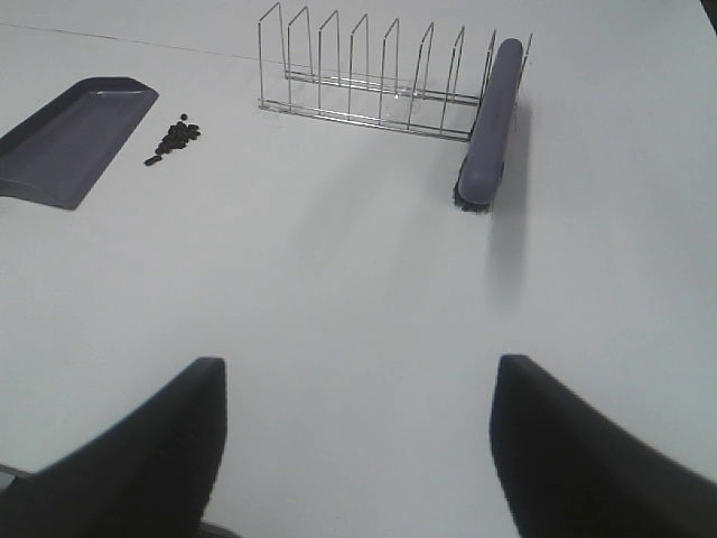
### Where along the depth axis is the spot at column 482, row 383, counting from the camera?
41.1 centimeters.

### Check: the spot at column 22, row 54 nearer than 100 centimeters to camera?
yep

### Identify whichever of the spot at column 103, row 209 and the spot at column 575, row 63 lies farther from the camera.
Farther: the spot at column 575, row 63

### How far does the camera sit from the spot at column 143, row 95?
Roughly 67.7 centimeters.

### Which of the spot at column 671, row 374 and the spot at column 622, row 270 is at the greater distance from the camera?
The spot at column 622, row 270 is farther.

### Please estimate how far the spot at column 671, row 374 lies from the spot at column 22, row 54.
That's roughly 82.5 centimeters.

